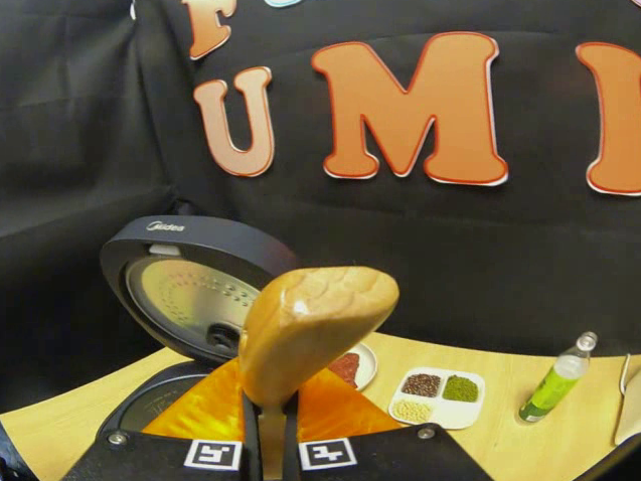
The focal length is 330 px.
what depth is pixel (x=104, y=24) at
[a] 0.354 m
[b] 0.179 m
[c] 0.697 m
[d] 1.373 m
[c] 0.697 m
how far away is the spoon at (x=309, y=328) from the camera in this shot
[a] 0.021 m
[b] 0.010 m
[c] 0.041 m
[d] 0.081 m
[d] 0.081 m
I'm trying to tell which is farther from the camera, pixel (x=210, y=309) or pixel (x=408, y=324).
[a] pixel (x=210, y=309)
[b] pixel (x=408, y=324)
[b] pixel (x=408, y=324)
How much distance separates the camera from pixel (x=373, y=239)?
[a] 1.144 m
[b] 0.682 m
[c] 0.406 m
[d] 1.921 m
[b] 0.682 m
